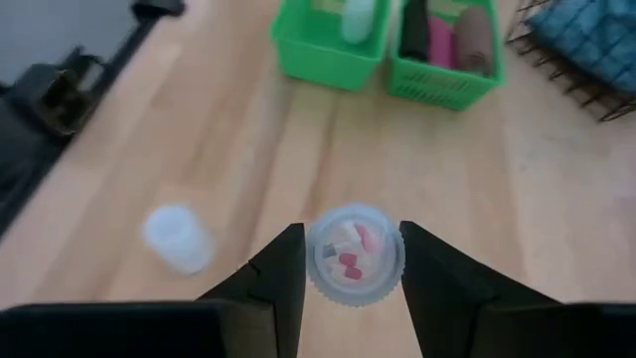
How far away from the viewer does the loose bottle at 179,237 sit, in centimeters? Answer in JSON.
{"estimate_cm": 19.4}
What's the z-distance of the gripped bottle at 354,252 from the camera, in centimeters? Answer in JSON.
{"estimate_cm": 8.8}
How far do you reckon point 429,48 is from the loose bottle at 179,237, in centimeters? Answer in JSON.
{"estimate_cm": 29.1}
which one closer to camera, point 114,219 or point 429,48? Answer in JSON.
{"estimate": "point 114,219"}
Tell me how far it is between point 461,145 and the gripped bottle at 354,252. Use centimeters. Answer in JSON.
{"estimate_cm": 28.5}
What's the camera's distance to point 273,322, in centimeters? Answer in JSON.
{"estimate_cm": 6.0}
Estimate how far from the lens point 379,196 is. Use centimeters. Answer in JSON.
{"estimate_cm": 29.0}
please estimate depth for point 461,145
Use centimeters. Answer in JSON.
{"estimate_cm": 33.1}
